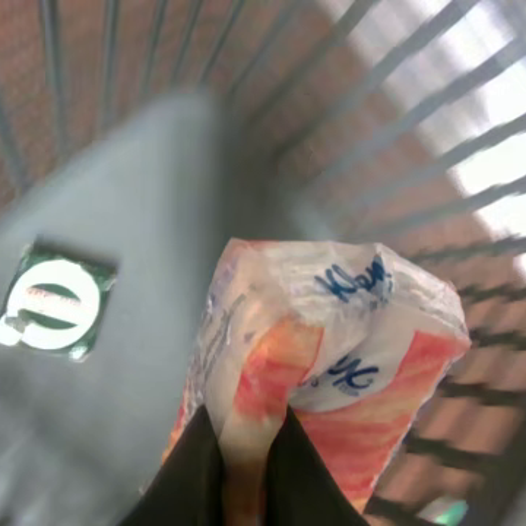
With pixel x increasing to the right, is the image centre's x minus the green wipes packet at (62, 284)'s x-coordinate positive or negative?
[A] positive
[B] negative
A
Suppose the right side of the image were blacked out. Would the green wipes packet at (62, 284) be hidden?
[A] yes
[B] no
B
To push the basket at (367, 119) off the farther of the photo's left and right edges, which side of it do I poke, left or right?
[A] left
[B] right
B
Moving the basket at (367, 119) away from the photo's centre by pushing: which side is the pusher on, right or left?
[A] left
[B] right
A
